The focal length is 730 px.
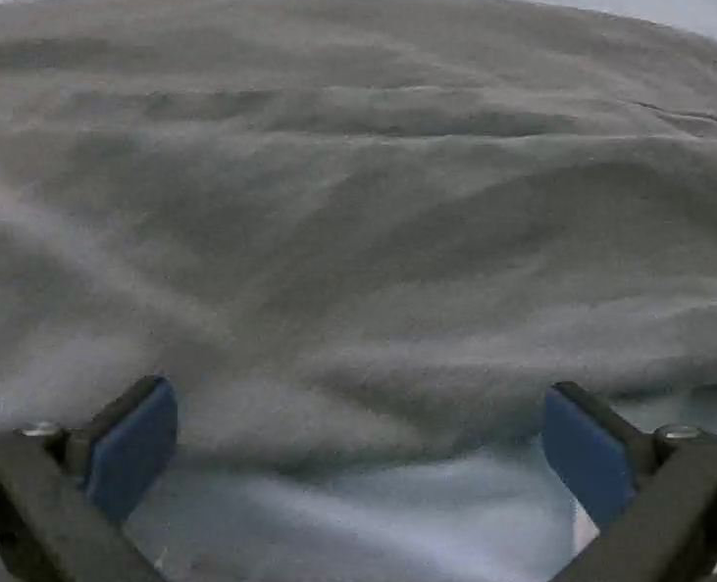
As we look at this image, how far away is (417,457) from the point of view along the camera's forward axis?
175 millimetres

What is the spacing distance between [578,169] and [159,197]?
123 millimetres

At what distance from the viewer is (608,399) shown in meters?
0.185

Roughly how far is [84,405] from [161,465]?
1.13 inches

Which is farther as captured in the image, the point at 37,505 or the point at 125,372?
the point at 125,372

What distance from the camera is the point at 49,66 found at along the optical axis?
0.800 ft

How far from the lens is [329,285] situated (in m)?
0.184

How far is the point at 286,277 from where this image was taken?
0.182 metres

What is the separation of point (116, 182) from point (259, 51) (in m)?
0.104

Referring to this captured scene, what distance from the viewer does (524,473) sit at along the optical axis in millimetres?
177

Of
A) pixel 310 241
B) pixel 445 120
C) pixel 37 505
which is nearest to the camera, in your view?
pixel 37 505

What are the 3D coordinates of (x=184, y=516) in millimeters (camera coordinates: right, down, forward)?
(-38, 50, 153)

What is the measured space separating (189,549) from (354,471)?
0.044 meters

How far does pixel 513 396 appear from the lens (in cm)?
17.8

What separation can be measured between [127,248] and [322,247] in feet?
0.162

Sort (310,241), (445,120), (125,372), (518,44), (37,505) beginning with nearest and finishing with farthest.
1. (37,505)
2. (125,372)
3. (310,241)
4. (445,120)
5. (518,44)

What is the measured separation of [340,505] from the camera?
0.164 metres

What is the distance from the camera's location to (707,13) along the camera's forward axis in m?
0.370

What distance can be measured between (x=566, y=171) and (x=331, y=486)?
116 mm

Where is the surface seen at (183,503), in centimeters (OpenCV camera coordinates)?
(-3.8, 4.7, 15.4)

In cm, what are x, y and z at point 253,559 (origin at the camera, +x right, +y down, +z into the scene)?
(-2.3, 5.9, 15.2)

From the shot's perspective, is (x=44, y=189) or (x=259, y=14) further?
(x=259, y=14)

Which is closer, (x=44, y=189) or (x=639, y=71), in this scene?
(x=44, y=189)
